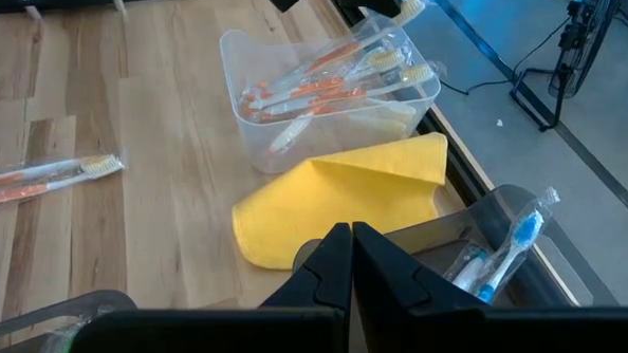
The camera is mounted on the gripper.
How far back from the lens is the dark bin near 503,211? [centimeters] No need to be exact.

27 cm.

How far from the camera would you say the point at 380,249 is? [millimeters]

82 mm.

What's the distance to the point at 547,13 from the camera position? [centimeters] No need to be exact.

239 cm.

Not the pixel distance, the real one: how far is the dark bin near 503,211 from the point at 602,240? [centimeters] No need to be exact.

149 cm.

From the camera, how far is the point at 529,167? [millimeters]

1531 mm.

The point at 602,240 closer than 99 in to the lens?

Yes.

